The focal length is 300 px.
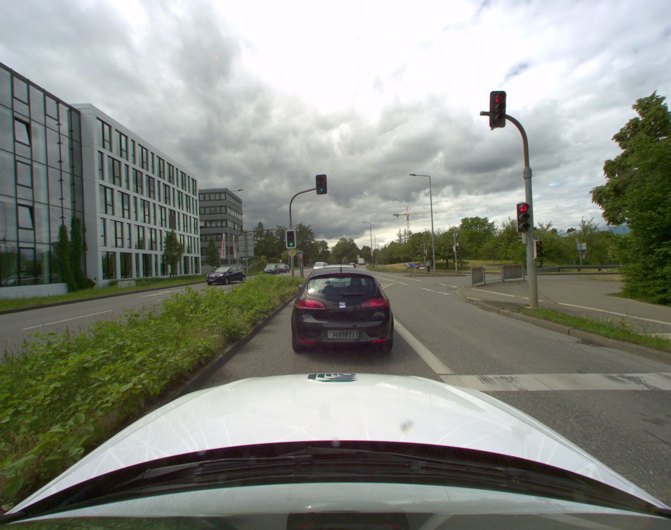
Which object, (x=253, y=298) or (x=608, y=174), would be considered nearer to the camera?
(x=253, y=298)

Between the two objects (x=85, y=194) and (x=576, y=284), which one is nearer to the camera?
(x=576, y=284)

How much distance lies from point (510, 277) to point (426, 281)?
5.36 meters

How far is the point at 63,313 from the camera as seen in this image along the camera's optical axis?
9923mm

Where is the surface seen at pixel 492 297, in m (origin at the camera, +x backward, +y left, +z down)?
(-12.08, -6.26, 1.28)

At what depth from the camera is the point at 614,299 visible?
36.0 ft

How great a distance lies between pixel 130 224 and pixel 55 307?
91.3 ft

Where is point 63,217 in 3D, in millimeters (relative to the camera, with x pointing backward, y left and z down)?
(-27248, 25832, -4443)

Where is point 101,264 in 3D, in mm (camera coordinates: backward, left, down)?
(-30116, 24455, -65)

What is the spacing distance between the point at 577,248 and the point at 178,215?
2547 inches

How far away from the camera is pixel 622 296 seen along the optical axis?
11844mm

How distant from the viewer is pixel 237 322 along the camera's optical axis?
5.45m

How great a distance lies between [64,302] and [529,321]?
17164mm

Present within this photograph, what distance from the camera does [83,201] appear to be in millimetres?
29518

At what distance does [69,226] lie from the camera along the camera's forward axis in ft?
92.6

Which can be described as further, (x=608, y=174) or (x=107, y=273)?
(x=107, y=273)

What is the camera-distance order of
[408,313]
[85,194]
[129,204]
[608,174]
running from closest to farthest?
[408,313] < [608,174] < [85,194] < [129,204]

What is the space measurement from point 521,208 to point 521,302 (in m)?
3.34

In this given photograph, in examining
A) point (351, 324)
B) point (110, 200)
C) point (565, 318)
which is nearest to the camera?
point (351, 324)

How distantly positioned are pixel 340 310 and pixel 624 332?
16.1 feet

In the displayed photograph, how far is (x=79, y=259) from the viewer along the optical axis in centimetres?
2868

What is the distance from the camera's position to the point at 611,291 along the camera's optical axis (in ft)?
43.2

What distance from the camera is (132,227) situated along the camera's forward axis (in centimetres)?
3534
